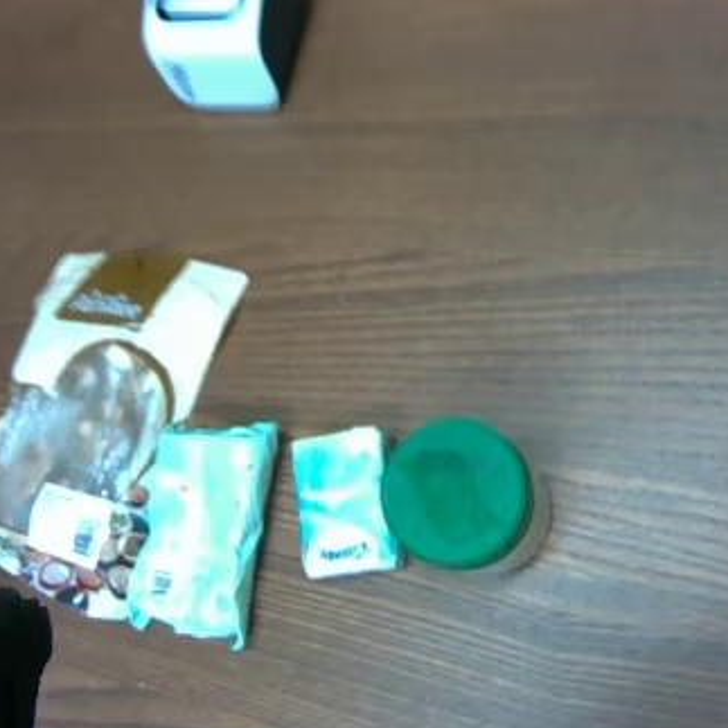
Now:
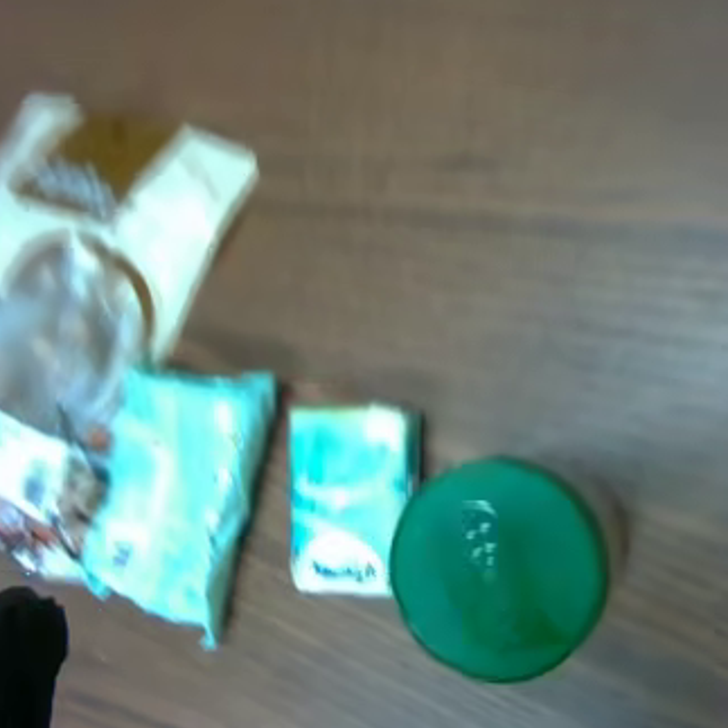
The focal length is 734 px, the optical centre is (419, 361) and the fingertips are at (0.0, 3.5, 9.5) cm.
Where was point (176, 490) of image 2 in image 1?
[204, 521]
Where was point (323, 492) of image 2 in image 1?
[323, 495]
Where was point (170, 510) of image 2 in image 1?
[199, 540]
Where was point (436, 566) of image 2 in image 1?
[411, 493]
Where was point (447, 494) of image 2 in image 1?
[413, 444]
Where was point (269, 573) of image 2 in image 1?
[283, 581]
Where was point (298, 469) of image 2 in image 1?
[302, 482]
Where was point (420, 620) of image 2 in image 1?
[404, 532]
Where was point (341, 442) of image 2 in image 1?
[333, 456]
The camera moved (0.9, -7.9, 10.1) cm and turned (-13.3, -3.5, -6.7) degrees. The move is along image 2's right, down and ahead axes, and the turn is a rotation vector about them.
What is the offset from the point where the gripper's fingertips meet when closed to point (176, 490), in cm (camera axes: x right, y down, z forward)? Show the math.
Match in image 1: (204, 521)
Lens distortion: small
Corrected for the turn = (204, 521) rotated by (13.3, 3.5, 6.7) degrees = (249, 325)
Disparity in y = 325 − 490 = -165 px
Pixels from centre = 325 − 361 = -36 px
Depth = (focal length × move down − pixels from centre × move ahead) ÷ disparity = (734 × (-7.9) − (-36) × 10.1) ÷ (-165) = (-5798.6 − (-363.6)) ÷ (-165) = -5435 ÷ (-165) = 32.9 cm
Right of the camera = (x − centre x) × depth ÷ focal length = (176 − 419) × 32.9 ÷ 734 = -10.9 cm
Down from the camera = (y − centre y) × depth ÷ focal length = (490 − 361) × 32.9 ÷ 734 = 5.8 cm
From the fingertips = (right, down, depth) − fingertips = (-10.9, 5.8, 32.9) − (0.0, 3.5, 9.5) = (-10.9, 2.3, 23.4) cm
Would closing now pinch that exact spot? no
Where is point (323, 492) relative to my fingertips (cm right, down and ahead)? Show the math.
Match in image 1: (323, 495)
Lens distortion: small
Corrected for the turn = (323, 495) rotated by (13.3, 3.5, 6.7) degrees = (365, 314)
Disparity in y = 314 − 492 = -178 px
Pixels from centre = 314 − 361 = -47 px
Depth = (focal length × move down − pixels from centre × move ahead) ÷ disparity = (734 × (-7.9) − (-47) × 10.1) ÷ (-178) = (-5798.6 − (-474.7)) ÷ (-178) = -5323.9 ÷ (-178) = 29.9 cm
Right of the camera = (x − centre x) × depth ÷ focal length = (323 − 419) × 29.9 ÷ 734 = -3.9 cm
Down from the camera = (y − centre y) × depth ÷ focal length = (492 − 361) × 29.9 ÷ 734 = 5.3 cm
From the fingertips = (right, down, depth) − fingertips = (-3.9, 5.3, 29.9) − (0.0, 3.5, 9.5) = (-3.9, 1.8, 20.4) cm
Would closing now pinch that exact spot? no
